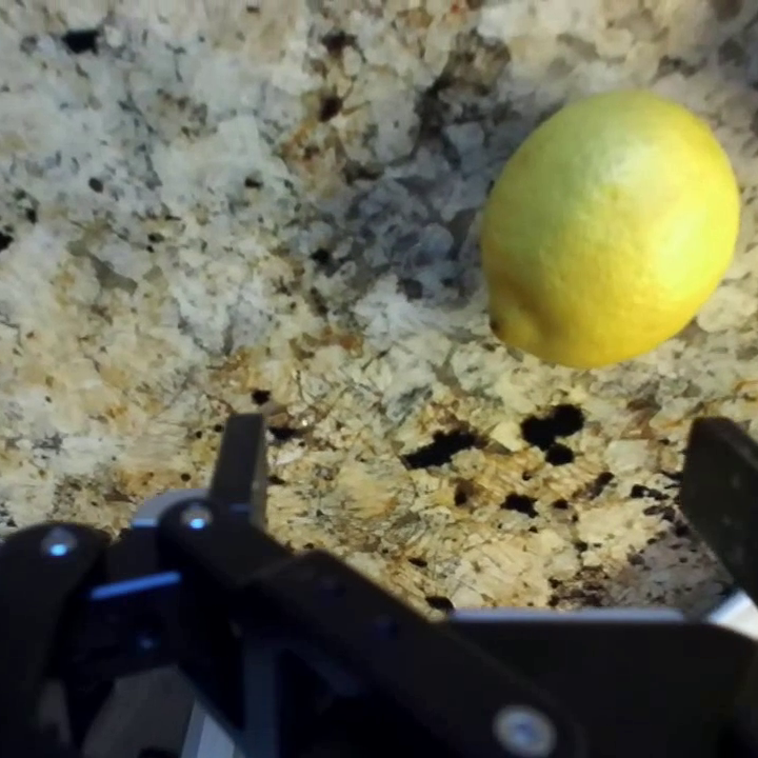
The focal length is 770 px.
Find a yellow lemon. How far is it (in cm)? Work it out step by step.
Location: (612, 212)
Edges: (591, 97), (629, 356)
Size in the image = sqrt((629 - 591)^2 + (356 - 97)^2) = 262 px
Actual size ≈ 6.2 cm
Distance = focal length * actual size / size in the image = 770 * 6.2 / 262 = 18.2 cm
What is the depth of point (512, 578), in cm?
32.7
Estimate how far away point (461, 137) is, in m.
0.221
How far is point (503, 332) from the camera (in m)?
0.200
